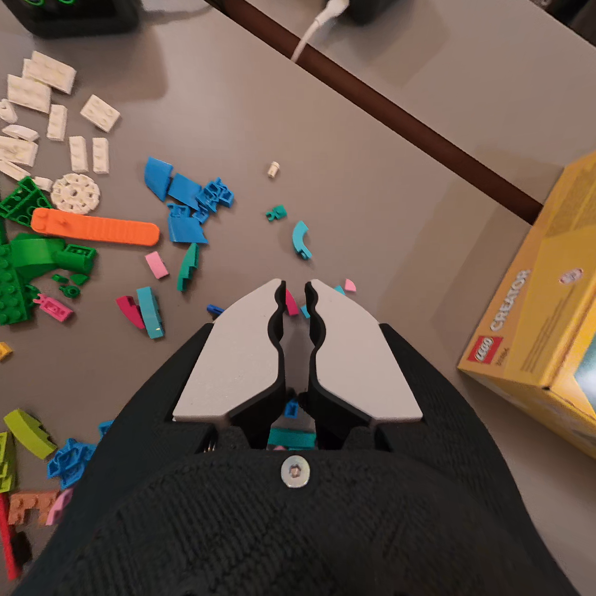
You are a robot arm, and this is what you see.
(1) How far is the point at (x=294, y=330) from me, looking through this camera?
a. 75.6 cm
b. 17.3 cm
c. 36.2 cm
d. 8.3 cm
Solution: b
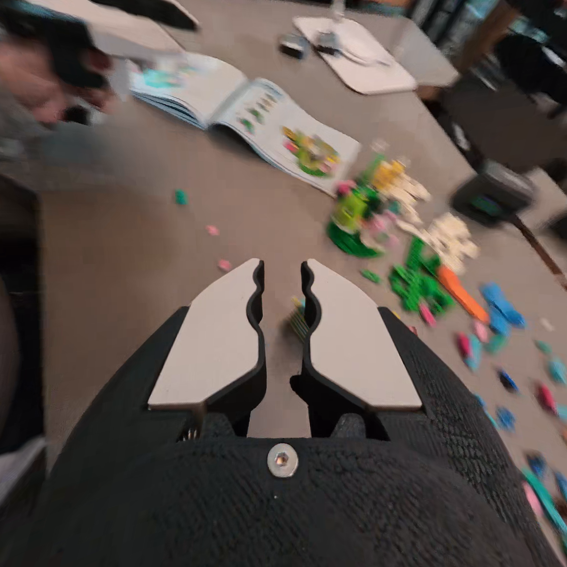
(2) How far is the point at (x=180, y=134) from me, looking through this camera?
a. 294.8 cm
b. 31.3 cm
c. 139.6 cm
d. 66.1 cm
Solution: b
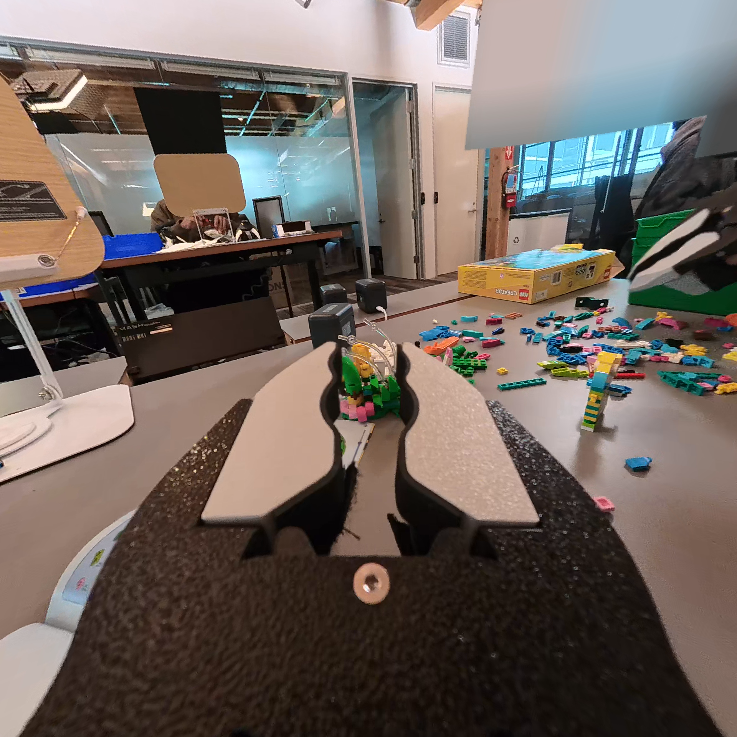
(3) How far is the point at (x=119, y=75) from me, looking through this camera?
a. 1225.3 cm
b. 582.9 cm
c. 2576.0 cm
d. 277.3 cm
Solution: d
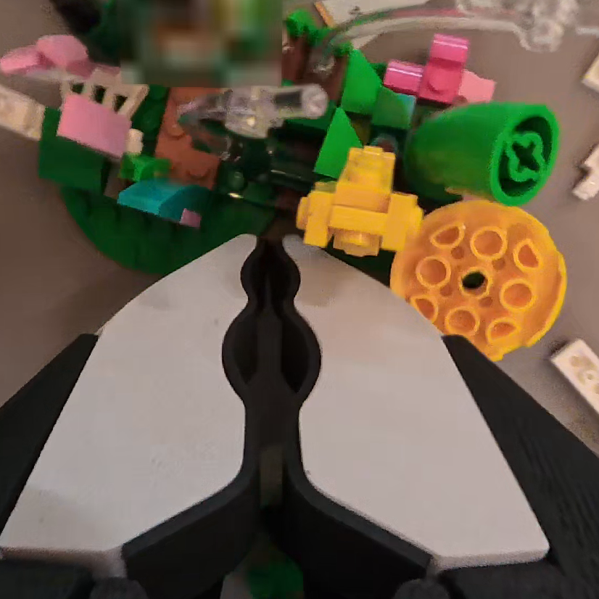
(4) How far is the point at (x=492, y=138) from me, looking through this camera?
a. 9.1 cm
b. 4.2 cm
Solution: a
